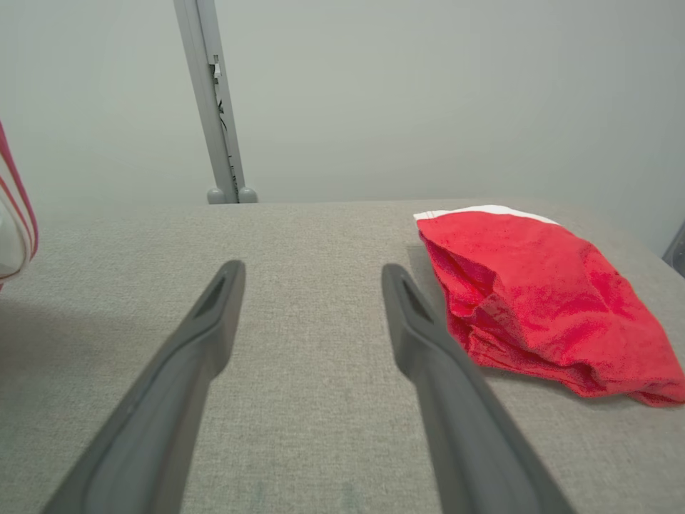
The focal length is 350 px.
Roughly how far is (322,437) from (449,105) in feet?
2.003

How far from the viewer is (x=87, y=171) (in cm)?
69.3

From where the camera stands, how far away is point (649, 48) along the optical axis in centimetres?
58.0

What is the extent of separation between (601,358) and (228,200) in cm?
69.9

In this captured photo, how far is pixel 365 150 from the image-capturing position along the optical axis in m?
0.685

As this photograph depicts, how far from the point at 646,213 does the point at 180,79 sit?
1.000m

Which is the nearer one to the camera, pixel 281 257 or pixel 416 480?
pixel 416 480

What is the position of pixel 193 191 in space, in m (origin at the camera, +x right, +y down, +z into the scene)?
(-0.326, -0.144, 0.732)

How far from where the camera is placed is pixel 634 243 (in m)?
0.374

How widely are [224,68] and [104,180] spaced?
37.2 centimetres

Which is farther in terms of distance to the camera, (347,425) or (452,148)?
(452,148)

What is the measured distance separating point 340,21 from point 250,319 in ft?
1.700

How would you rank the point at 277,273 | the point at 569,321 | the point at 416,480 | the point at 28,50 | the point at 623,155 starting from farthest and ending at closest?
the point at 623,155 > the point at 28,50 > the point at 277,273 > the point at 569,321 > the point at 416,480

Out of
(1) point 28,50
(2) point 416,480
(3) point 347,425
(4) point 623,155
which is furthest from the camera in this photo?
(4) point 623,155

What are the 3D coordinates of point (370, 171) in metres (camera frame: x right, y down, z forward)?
(0.055, -0.176, 0.712)

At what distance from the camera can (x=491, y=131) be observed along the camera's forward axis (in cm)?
66.6

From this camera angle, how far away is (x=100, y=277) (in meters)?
0.306

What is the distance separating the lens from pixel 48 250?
347 millimetres

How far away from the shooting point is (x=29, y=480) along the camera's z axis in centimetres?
17.6

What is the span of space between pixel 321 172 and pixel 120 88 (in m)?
0.406

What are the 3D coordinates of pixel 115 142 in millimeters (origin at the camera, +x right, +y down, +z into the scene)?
(-458, -232, 658)

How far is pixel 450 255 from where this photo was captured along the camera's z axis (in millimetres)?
253

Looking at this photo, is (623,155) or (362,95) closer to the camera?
(362,95)
